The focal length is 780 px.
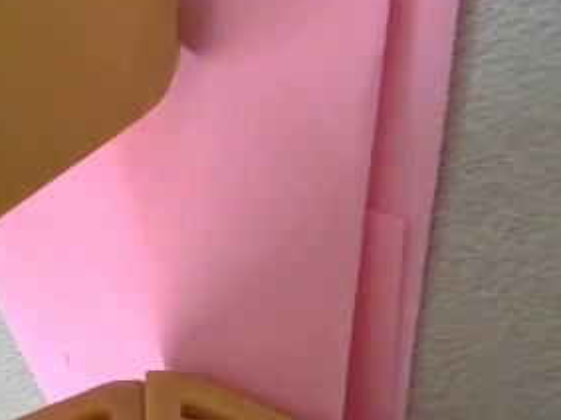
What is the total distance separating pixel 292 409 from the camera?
0.302ft

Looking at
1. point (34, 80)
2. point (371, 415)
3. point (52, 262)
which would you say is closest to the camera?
point (34, 80)

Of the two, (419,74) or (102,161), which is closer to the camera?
(419,74)

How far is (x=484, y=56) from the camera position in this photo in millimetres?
68

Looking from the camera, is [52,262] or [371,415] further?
[52,262]

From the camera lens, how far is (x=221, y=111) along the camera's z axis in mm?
85

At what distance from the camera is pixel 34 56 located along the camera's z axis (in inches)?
2.44

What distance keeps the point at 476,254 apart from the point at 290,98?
23 millimetres

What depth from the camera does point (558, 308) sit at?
0.072 m

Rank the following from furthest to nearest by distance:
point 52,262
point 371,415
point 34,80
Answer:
point 52,262 → point 371,415 → point 34,80

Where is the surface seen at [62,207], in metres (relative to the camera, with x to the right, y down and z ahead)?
(-0.030, 0.000, 0.106)

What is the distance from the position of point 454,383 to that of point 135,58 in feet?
0.143

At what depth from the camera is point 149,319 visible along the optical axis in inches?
4.01

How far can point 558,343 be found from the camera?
73 mm

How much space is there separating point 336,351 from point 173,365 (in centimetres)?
2.5

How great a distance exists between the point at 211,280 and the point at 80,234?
0.076ft

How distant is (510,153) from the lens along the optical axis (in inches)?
2.73

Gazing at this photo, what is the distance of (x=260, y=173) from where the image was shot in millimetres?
85

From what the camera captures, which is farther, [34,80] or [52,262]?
[52,262]

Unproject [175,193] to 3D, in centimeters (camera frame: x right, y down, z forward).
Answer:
(-1.3, -0.2, 9.3)

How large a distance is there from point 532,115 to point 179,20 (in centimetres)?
3.8

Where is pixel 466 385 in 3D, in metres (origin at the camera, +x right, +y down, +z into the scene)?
(0.017, 0.016, 0.079)
